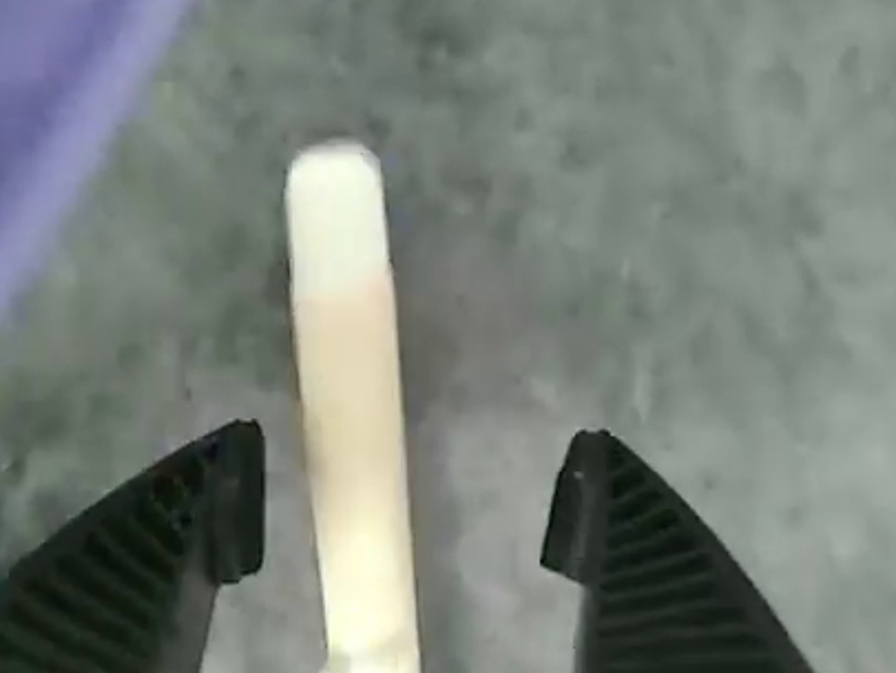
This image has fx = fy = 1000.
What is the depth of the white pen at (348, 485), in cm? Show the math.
Actual size ≈ 1.2 cm
Edge pixels: (310, 488), (405, 482)
Size in pixels = √((405 - 310)² + (488 - 482)²) = 95 px
Distance from the camera = focal length · actual size / size in pixels = 1000 · 1.2 / 95 = 12.6 cm
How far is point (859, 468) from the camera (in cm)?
13.6
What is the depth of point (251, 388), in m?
0.131
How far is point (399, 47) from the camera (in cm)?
11.5
